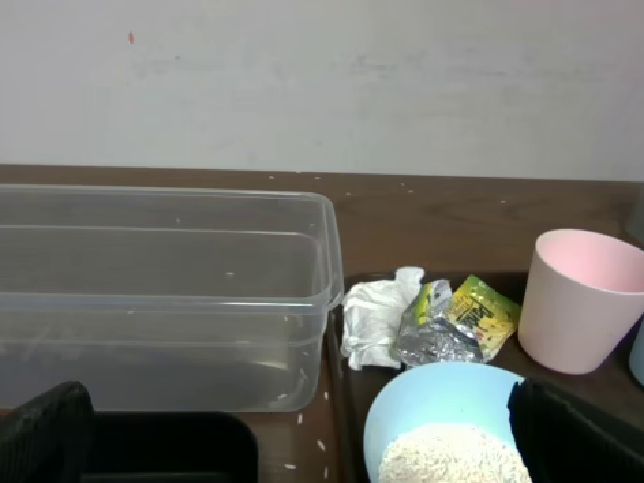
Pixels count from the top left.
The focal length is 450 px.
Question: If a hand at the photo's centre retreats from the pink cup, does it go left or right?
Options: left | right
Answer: left

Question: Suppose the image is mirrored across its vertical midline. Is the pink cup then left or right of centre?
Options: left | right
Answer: left

